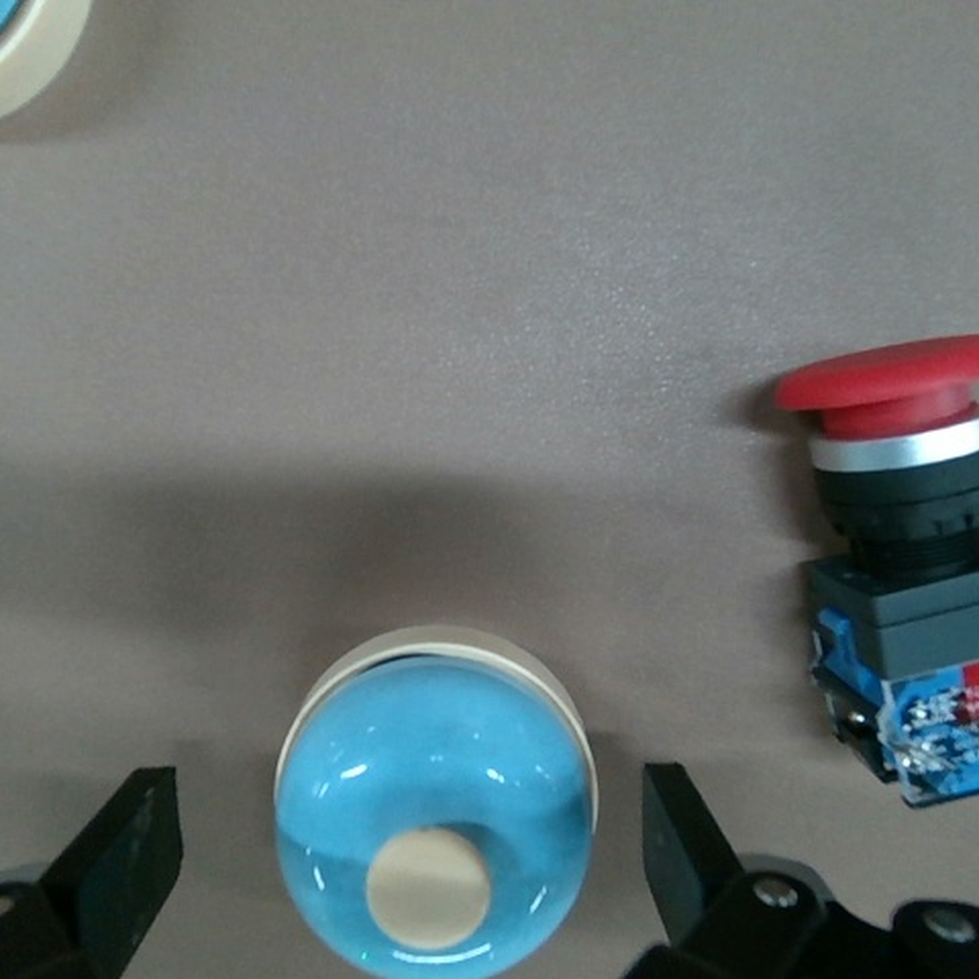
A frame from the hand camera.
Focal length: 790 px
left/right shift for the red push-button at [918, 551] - 89 millimetres to the right
